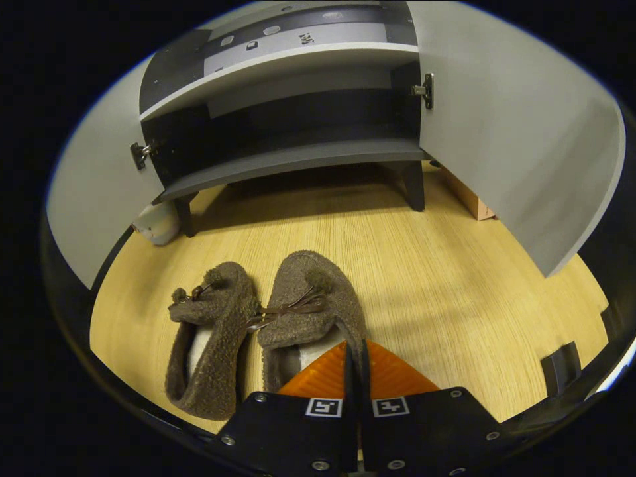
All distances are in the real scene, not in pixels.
distance from the spot at (x=327, y=368) to the spot at (x=391, y=107) is roughly 64 cm
The z-distance from the camera to the spot at (x=477, y=228) is 30 cm.
The spot at (x=431, y=298) appears at a camera distance of 23 cm.
From the spot at (x=431, y=298) to the spot at (x=427, y=208) it is 22 cm.
In the depth comparison of the spot at (x=391, y=107) and the spot at (x=427, y=208), the closer one is the spot at (x=427, y=208).
The distance from the camera to the spot at (x=327, y=368) is 10 cm.
